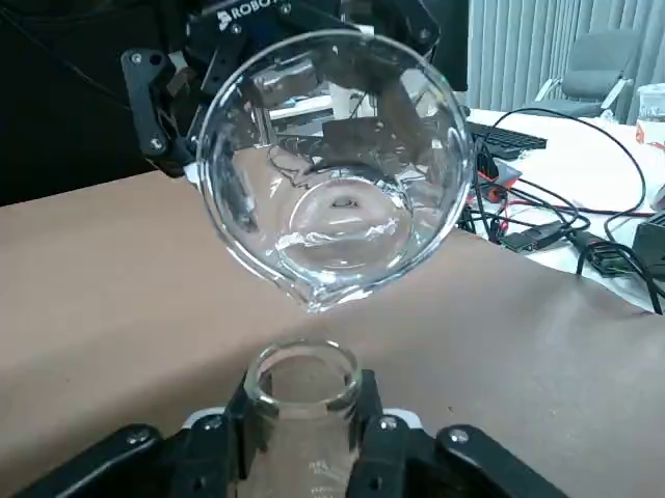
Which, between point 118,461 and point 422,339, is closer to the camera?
point 118,461

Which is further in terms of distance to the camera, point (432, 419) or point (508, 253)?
point (508, 253)

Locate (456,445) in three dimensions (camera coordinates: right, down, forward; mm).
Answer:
(31, 49, 100)

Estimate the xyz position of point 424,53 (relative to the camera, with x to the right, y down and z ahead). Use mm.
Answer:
(46, -101, 204)

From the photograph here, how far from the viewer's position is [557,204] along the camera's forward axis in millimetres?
603

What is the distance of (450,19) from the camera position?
85.3 cm

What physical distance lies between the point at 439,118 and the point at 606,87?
344.1cm

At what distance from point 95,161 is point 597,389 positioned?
46.18 inches

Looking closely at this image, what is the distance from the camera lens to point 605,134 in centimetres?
88.6

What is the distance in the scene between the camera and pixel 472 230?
0.57 meters

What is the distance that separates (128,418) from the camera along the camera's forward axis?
334 millimetres

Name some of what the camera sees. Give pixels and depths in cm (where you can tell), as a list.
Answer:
- conical flask (302,376): 15.1 cm
- beaker (333,165)

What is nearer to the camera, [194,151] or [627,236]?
[194,151]

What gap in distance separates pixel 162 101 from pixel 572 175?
0.70 m

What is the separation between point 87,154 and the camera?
1.04 meters

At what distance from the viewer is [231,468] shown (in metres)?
0.10

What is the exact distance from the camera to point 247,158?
209 mm

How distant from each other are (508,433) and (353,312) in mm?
191
